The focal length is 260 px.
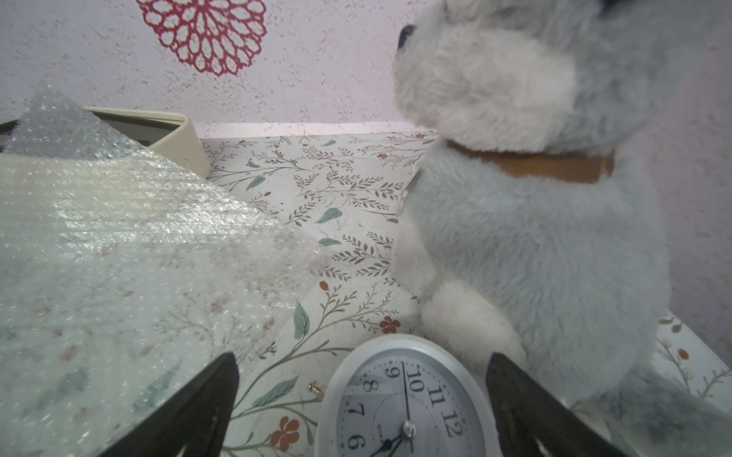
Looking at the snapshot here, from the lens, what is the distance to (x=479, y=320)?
135 millimetres

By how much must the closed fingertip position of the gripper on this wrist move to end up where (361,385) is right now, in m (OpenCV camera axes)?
(-0.001, 0.027, 0.036)

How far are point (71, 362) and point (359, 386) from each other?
205 millimetres

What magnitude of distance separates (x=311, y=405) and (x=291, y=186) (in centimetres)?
23.3

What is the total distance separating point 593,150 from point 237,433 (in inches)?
8.74

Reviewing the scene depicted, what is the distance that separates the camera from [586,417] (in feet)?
0.497

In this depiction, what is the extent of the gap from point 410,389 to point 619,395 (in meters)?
0.100

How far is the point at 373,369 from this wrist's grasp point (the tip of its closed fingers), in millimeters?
48

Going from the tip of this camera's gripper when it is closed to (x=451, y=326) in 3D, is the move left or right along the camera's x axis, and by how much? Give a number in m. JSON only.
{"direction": "right", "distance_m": 0.051}

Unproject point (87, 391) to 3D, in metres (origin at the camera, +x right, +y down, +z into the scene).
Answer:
(-0.177, 0.101, 0.164)

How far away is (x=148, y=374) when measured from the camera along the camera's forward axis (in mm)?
171

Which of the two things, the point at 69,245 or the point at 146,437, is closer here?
the point at 146,437

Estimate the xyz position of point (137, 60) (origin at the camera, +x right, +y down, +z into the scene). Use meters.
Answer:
(-0.339, -0.230, 0.384)

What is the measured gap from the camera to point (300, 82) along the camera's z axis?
421mm

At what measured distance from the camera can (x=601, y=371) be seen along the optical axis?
117 millimetres

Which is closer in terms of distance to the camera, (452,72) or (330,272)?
(452,72)

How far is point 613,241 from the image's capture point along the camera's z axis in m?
0.109

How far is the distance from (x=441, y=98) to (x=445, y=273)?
91 millimetres

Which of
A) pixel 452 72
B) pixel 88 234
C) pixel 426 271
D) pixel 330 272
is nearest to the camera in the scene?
pixel 452 72

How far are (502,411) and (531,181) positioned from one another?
3.35 inches

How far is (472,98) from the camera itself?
10.1 cm

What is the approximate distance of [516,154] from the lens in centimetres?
11.3

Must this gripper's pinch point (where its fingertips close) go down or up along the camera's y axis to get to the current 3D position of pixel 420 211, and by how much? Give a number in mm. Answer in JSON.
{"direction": "up", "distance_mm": 58}

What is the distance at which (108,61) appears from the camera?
0.382 meters

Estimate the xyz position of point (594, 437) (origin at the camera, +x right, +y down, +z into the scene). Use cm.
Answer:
(5.4, 4.7, 6.0)

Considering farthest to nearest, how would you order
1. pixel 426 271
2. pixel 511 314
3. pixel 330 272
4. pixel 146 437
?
pixel 330 272
pixel 426 271
pixel 511 314
pixel 146 437

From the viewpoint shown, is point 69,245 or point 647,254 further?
point 69,245
